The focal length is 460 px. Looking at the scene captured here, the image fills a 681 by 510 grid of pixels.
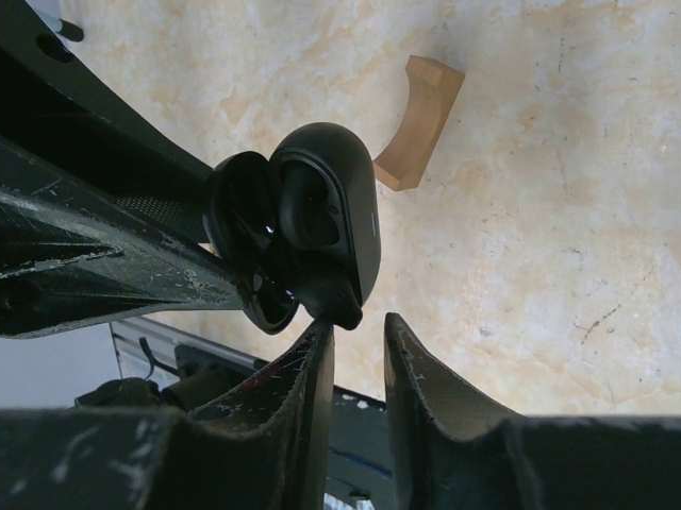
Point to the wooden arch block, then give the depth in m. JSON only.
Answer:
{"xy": [418, 119], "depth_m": 0.279}

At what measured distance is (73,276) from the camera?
0.14m

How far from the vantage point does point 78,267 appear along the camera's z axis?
13.2 centimetres

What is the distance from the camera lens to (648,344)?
0.23 meters

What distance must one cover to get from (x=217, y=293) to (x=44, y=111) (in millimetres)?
69

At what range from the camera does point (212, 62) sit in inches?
16.37

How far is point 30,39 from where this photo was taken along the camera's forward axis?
128 mm

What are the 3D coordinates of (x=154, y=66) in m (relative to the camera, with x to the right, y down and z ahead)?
(-0.188, -0.193, 0.481)

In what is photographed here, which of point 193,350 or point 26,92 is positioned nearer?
point 26,92

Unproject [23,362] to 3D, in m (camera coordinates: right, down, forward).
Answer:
(-0.429, 0.147, 0.649)

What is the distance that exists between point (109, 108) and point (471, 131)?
19.7cm

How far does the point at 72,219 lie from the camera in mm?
114

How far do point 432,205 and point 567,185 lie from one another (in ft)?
0.28

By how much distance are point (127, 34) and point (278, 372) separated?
1.733 feet

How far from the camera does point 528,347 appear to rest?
0.27 m

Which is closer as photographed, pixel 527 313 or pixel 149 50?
pixel 527 313

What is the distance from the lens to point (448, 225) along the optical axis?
29.1 cm

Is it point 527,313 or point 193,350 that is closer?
point 527,313
